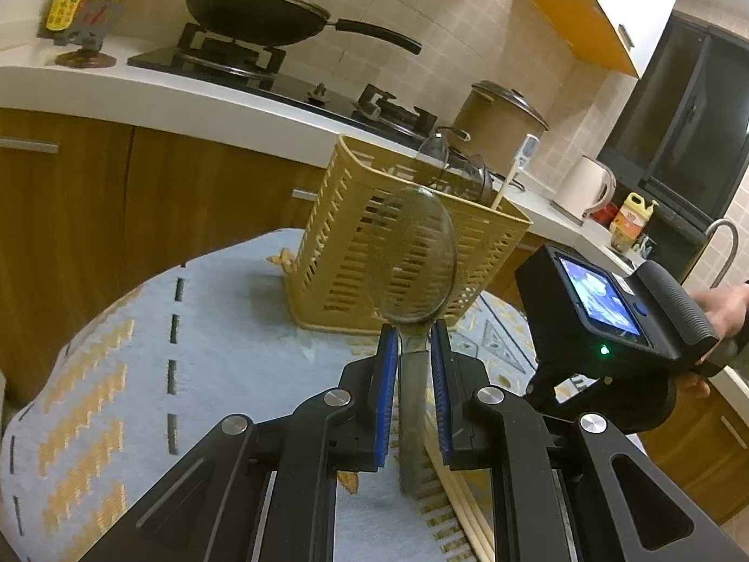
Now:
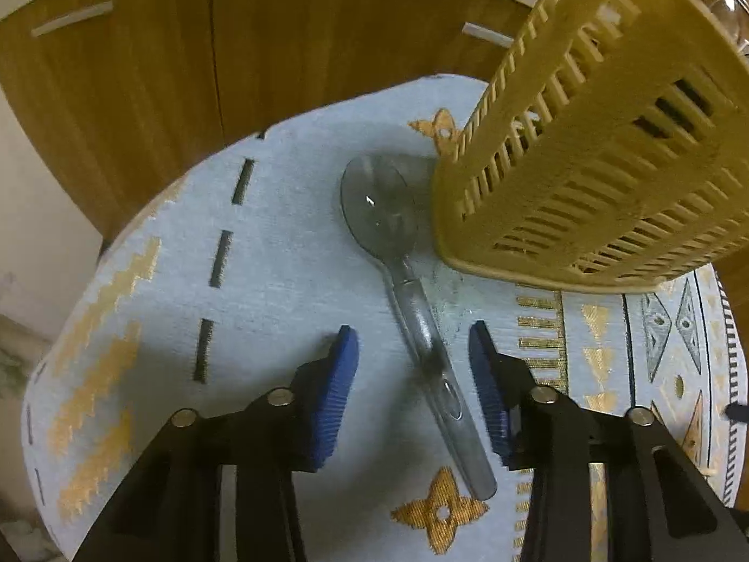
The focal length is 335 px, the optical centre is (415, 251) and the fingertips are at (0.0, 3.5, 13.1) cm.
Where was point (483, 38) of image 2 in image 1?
[305, 199]
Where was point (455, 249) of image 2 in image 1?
[303, 317]
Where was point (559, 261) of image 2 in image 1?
[364, 312]
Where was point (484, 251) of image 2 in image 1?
[319, 312]
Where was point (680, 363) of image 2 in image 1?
[497, 367]
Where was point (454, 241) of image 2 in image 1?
[301, 313]
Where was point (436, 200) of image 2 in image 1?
[288, 295]
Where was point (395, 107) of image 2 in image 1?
[258, 249]
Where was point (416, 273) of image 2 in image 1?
[285, 333]
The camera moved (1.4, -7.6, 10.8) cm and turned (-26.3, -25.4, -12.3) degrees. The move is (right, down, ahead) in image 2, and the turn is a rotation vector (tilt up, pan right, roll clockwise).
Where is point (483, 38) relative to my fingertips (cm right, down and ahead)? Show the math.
Match in image 1: (305, 199)
Lens distortion: too large to triangulate
Depth by eye ≈ 24.7 cm
Right of the camera ≈ 6.0 cm
Down from the camera ≈ -18.7 cm
Offset = (right, down, depth) - fingertips = (6.0, -18.7, 24.7) - (0.0, 3.5, 13.1) = (6.0, -22.2, 11.6) cm
Between the fingers? no
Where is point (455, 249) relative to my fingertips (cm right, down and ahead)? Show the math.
Match in image 1: (303, 317)
Lens distortion: small
Without the rotation = (303, 317) rotated by (26.3, 25.4, 12.3) degrees = (462, 150)
Disparity in y = 150 - 249 = -99 px
Pixels from centre = 150 - 251 = -101 px
Depth = (focal length × move down - pixels from centre × move ahead) / disparity = (335 × (-7.6) - (-101) × 10.8) / (-99) = (-2546 - (-1090.8)) / (-99) = -1455.2 / (-99) = 14.7 cm
Right of the camera = (x - centre x) × depth / focal length = (455 - 415) × 14.7 / 335 = 1.8 cm
Down from the camera = (y - centre y) × depth / focal length = (249 - 251) × 14.7 / 335 = -0.1 cm
Offset = (right, down, depth) - fingertips = (1.8, -0.1, 14.7) - (0.0, 3.5, 13.1) = (1.8, -3.6, 1.6) cm
Between the fingers? no
